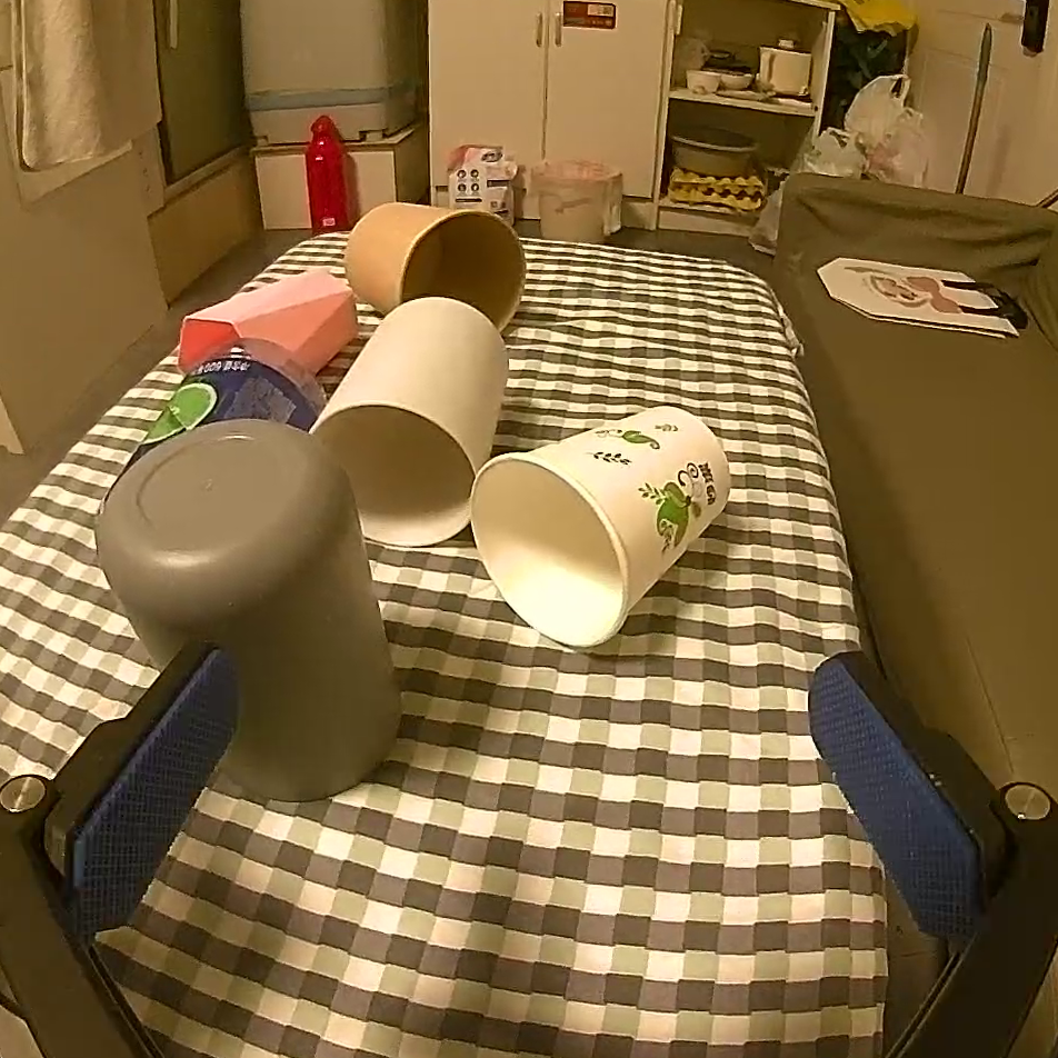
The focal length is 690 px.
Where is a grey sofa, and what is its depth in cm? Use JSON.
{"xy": [972, 483], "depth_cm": 62.8}
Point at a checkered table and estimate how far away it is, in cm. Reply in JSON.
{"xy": [528, 871], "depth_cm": 17.3}
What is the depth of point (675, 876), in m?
0.170
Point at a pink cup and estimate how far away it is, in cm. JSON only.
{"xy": [271, 318], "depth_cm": 32.6}
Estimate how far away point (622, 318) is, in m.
0.445
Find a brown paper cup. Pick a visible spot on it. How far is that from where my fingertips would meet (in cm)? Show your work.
Where the fingertips would meet: pixel (533, 640), depth ≈ 12.9 cm
Brown paper cup: pixel (435, 260), depth ≈ 42.1 cm
Ahead = object depth − fingertip depth = 42.1 − 12.9 = 29.2 cm
Right of the fingertips ≈ -6.0 cm
Down from the fingertips ≈ -15.7 cm
Straight-line distance = √(ahead² + right² + down²) = √(29.2² + (-6.0)² + (-15.7)²) = 33.7 cm
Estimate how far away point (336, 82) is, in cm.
175.6
